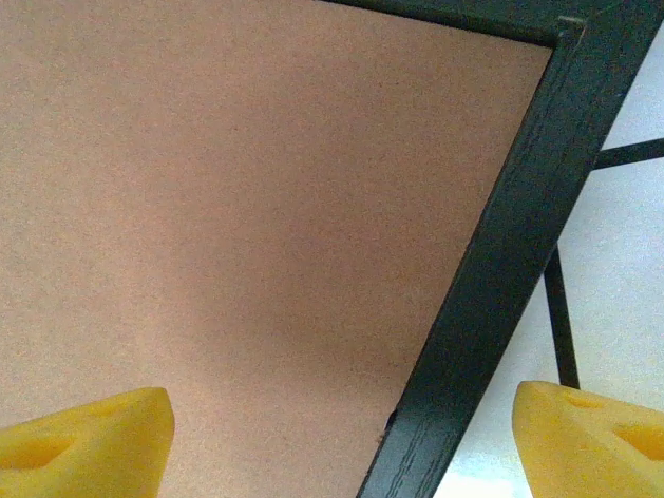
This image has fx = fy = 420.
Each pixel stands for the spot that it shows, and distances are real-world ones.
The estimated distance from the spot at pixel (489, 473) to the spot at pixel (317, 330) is 56 mm.
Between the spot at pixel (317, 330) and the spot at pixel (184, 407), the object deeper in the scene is the spot at pixel (184, 407).
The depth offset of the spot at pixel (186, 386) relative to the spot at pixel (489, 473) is 37 mm.
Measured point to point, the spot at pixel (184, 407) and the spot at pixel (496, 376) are 100 mm apart.
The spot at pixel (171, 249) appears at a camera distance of 139 mm.
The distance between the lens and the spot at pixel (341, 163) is 114 mm.
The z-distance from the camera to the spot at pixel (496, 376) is 101 mm.
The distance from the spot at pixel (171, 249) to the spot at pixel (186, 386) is 46 mm.
